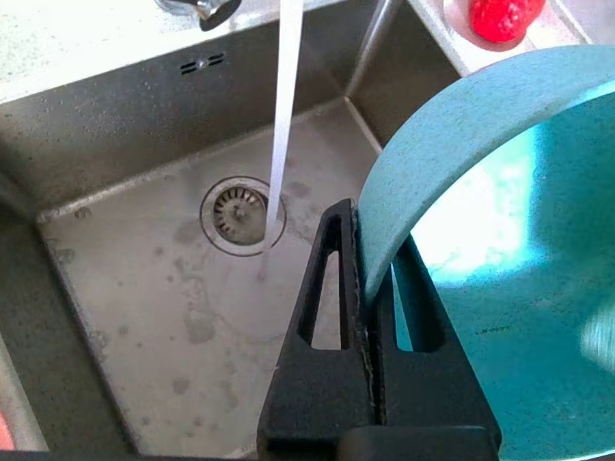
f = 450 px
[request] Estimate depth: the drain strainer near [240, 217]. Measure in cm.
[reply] About 61.4 centimeters from the camera.
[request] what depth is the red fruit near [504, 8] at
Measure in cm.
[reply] Close to 46.9 centimeters.
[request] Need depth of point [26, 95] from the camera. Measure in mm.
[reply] 397 millimeters, roughly.
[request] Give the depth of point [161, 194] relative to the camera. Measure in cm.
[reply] About 60.4 centimeters from the camera.
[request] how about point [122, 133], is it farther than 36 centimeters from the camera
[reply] Yes.
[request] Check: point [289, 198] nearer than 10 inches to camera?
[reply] No.
